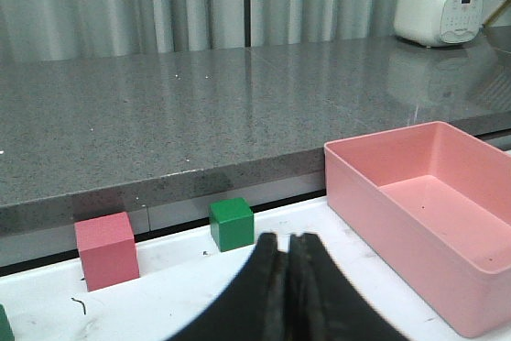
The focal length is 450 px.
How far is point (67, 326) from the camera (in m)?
0.482
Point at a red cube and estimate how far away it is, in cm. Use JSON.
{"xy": [106, 247], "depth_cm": 51.1}
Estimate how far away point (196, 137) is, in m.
0.693
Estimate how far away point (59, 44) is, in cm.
103.8
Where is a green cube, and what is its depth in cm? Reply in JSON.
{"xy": [231, 215], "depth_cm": 58.9}
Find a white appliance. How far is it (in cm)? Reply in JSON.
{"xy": [438, 13], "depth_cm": 120.5}
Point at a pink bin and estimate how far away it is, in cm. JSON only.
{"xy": [483, 233], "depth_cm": 65.4}
